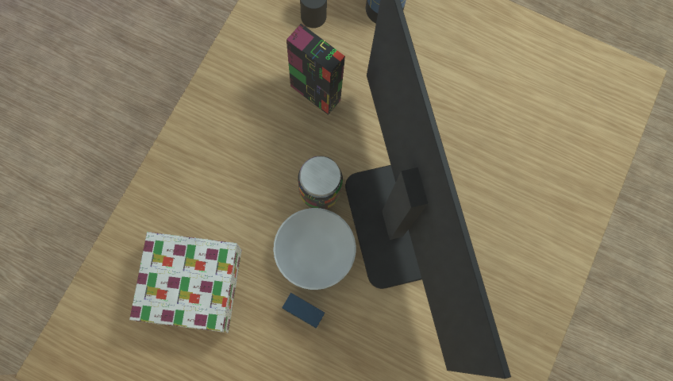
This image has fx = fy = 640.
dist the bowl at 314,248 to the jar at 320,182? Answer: 13.8cm.
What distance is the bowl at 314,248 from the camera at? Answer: 116.4cm.
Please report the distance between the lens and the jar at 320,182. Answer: 109.6cm.
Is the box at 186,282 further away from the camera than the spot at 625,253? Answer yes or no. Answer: No.
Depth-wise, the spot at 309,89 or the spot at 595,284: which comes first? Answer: The spot at 309,89.
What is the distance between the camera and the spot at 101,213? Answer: 202.8cm.
